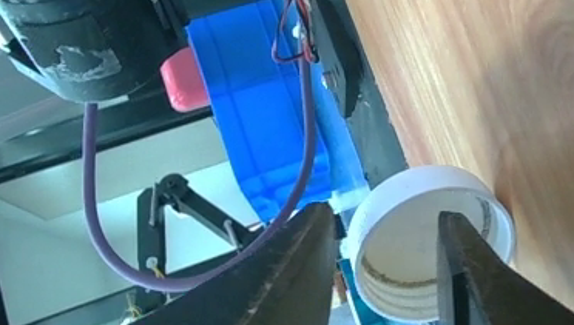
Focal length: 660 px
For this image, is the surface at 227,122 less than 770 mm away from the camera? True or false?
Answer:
true
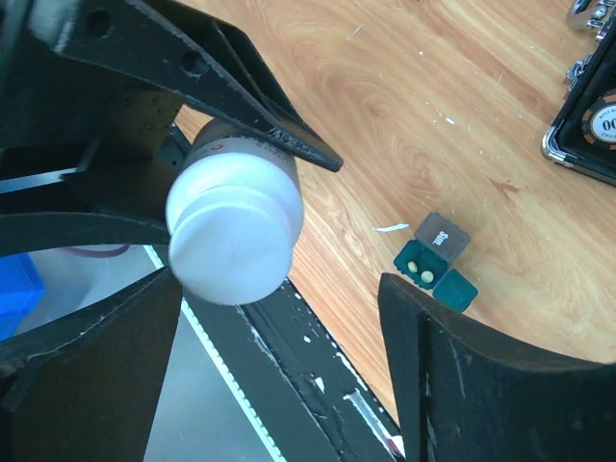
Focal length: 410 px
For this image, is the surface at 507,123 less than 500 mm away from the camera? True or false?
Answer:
true
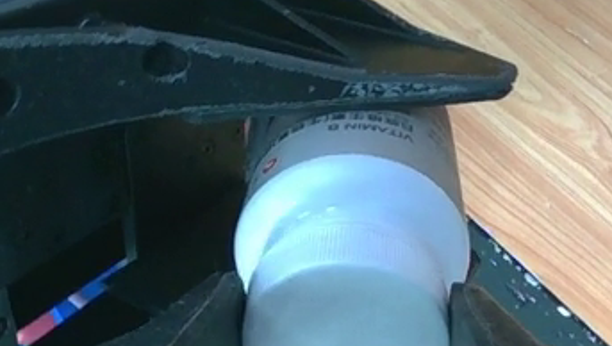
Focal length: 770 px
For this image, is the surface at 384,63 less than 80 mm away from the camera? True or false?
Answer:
false
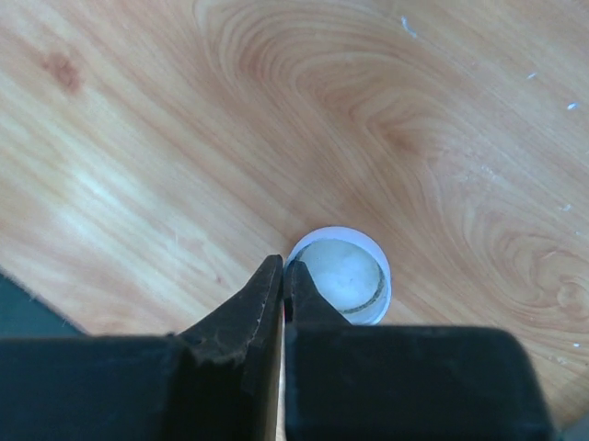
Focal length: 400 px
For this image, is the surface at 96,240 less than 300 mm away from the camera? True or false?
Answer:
true
